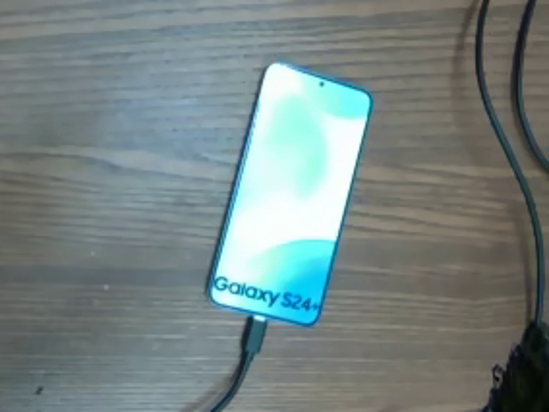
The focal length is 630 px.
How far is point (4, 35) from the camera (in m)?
0.377
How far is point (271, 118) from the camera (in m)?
0.401
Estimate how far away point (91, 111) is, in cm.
38.6
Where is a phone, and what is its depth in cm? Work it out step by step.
Location: (312, 111)
Opposite edges: (260, 315), (323, 75)
Size in the image = √((323 - 260)² + (315 - 75)²) = 248 px
Real size ≈ 15.8 cm
Distance from the camera = focal length × real size / size in the image = 630 × 15.8 / 248 = 40.1 cm
